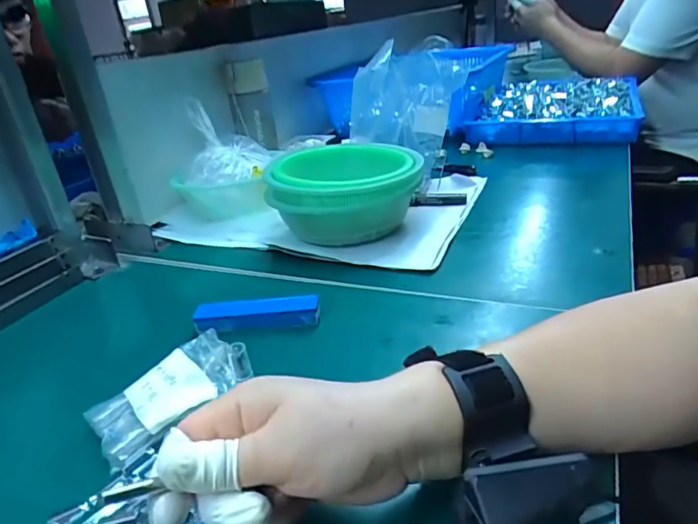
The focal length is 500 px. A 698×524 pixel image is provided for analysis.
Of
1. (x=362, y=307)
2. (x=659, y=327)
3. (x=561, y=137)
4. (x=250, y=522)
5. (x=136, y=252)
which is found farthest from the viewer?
(x=561, y=137)

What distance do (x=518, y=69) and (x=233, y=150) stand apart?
1.097 m

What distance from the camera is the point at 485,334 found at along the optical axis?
1.329 ft

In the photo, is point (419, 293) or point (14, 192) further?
point (14, 192)

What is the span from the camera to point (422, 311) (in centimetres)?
44.0

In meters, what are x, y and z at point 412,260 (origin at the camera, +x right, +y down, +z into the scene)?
(0.070, -0.001, 0.553)

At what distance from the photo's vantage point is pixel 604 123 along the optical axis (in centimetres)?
80.5

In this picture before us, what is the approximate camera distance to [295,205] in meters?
0.538

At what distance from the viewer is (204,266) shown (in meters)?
0.582

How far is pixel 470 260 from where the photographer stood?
53.6 centimetres

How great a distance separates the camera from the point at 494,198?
66.5cm

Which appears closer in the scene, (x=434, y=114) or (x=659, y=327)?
(x=659, y=327)

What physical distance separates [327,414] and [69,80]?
1.792 feet

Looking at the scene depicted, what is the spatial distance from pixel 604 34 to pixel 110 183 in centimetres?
142.6

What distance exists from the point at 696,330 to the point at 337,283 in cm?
30.7

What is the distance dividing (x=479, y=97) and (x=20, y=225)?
33.00 inches

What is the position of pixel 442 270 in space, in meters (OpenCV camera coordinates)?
(0.095, 0.009, 0.503)

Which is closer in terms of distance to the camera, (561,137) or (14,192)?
(14,192)

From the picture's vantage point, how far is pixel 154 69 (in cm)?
69.2

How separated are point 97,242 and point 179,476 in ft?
1.574

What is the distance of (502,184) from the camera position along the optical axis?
0.712 m

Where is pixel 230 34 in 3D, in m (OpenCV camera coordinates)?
(-0.252, -0.482, 1.054)

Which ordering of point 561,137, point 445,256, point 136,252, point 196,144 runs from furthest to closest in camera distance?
point 561,137 → point 196,144 → point 136,252 → point 445,256
